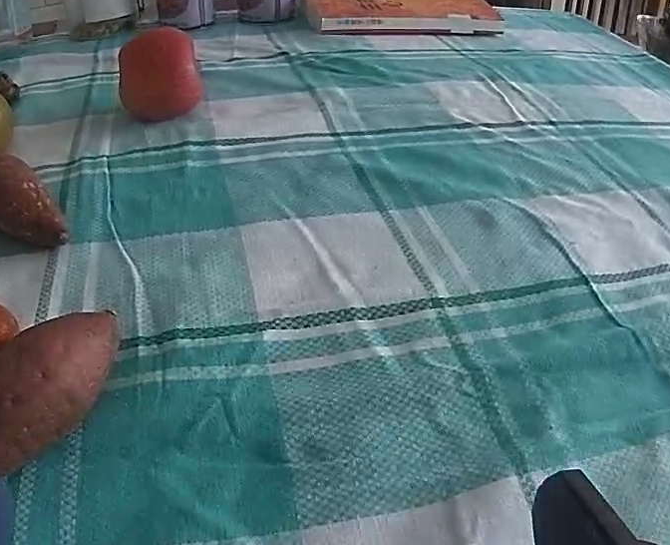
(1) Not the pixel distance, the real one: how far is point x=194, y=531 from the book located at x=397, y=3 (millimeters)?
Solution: 591
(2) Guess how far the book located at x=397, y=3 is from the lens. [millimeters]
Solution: 622
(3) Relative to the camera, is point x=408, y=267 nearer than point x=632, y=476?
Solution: No.
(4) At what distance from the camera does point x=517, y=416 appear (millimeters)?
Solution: 225
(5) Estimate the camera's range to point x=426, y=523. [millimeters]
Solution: 188
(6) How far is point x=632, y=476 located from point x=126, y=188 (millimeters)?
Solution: 303
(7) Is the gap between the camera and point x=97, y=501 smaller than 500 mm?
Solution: Yes.
